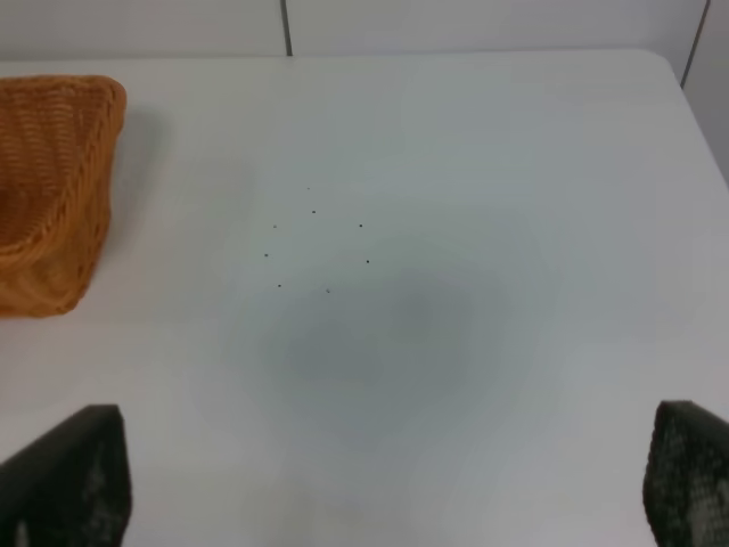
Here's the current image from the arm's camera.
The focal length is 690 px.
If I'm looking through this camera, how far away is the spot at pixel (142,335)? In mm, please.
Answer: roughly 460 millimetres
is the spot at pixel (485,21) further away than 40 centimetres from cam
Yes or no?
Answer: yes
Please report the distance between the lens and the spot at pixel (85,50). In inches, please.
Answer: roughly 28.2 inches
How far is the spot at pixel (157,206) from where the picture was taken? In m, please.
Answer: roughly 0.542 metres
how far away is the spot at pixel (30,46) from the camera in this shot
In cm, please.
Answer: roughly 71.7 centimetres
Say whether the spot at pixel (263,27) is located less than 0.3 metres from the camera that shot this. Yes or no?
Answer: no
